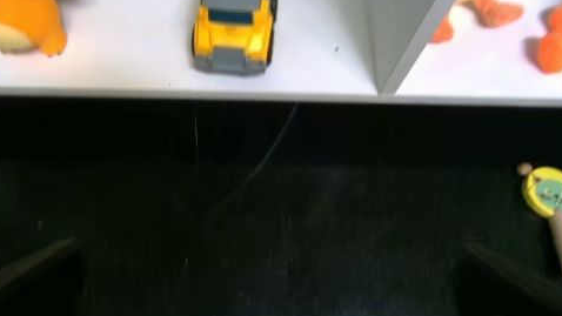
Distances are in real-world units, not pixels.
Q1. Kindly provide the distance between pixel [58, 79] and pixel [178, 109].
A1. 12.4 centimetres

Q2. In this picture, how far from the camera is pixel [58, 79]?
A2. 29.1 centimetres

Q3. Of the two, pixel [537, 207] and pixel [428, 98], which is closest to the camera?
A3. pixel [428, 98]

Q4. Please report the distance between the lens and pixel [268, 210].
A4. 35.8 centimetres

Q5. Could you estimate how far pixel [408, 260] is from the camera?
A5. 35.3 centimetres

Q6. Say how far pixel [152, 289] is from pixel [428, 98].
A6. 28.0 centimetres

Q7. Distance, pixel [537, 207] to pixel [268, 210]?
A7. 25.2 centimetres

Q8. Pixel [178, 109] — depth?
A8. 39.1 centimetres

